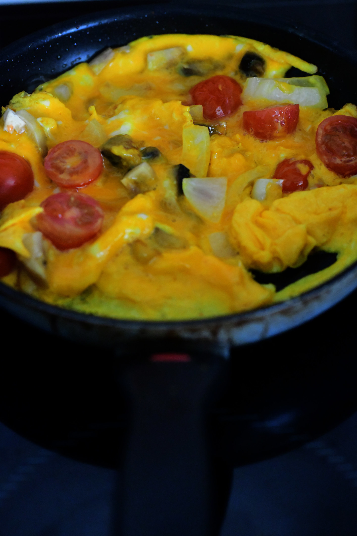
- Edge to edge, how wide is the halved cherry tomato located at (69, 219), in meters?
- About 0.027 m across.
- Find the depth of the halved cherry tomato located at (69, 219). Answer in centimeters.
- Close to 29.0 cm.
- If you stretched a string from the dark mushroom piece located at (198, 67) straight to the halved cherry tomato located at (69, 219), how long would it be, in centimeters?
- My estimate is 14.0 cm.
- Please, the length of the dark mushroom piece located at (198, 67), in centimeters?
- It measures roughly 2.4 cm.
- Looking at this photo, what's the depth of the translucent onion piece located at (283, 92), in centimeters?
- Around 36.0 cm.
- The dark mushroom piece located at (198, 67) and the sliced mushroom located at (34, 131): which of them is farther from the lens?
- I think the dark mushroom piece.
